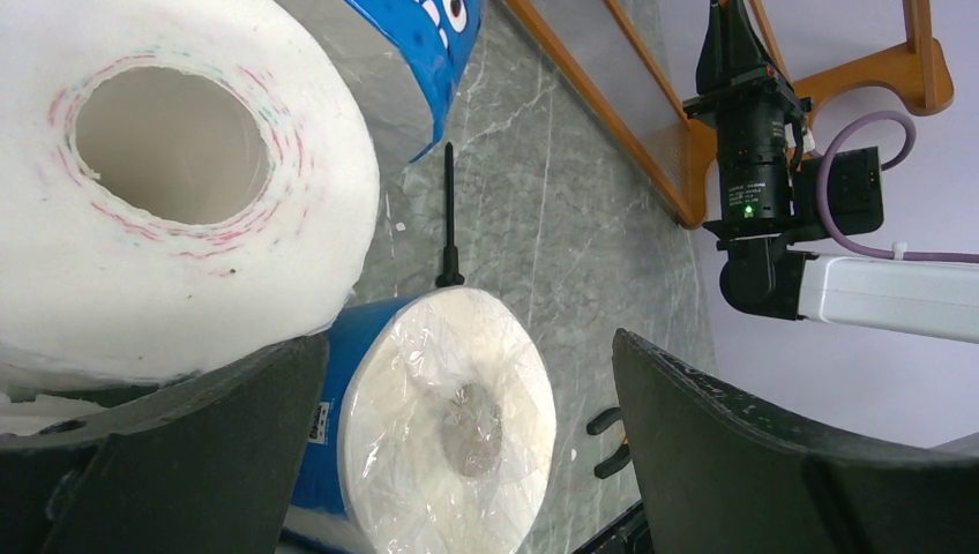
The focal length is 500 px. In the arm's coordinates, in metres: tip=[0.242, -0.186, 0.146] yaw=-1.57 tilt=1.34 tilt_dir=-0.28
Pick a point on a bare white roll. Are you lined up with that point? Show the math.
Bare white roll: at (188, 162)
Spot straight below the gripper: (398, 349)
Offset right in the image ≈ -0.076 m
Offset up in the image ≈ 0.033 m
Image right, in the arm's axes = (cos(yaw), sin(yaw)) = (cos(-1.57), sin(-1.57)) = (0.001, -1.000)
Image up, in the arm's axes = (-sin(yaw), cos(yaw)) = (1.000, 0.001)
Move = offset right × image right + offset up × image up = -0.076 × (0.001, -1.000) + 0.033 × (1.000, 0.001) = (0.033, 0.076) m
New position = tip + move = (0.242, -0.186) + (0.033, 0.076) = (0.275, -0.110) m
Distance to move = √(0.033² + 0.076²) = 0.083 m
Lined up (within 0.02 m)? 0.083 ≥ 0.02, so no
